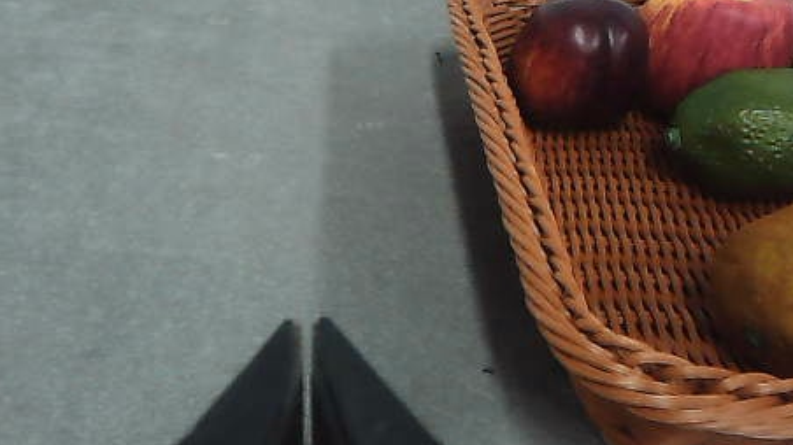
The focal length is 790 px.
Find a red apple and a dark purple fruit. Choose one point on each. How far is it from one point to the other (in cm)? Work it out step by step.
Red apple: at (713, 20), depth: about 35.8 cm
Dark purple fruit: at (581, 49), depth: about 35.8 cm
Gap in the image plane: about 6.0 cm
Depth gap = 35.8 - 35.8 = 0.0 cm
Straight-line distance = sqrt(gap in the image plane^2 + depth gap^2) = sqrt(6.0^2 + 0.0^2) = 6.0 cm
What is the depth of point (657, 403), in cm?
19.0
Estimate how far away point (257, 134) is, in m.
0.394
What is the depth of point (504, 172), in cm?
26.6
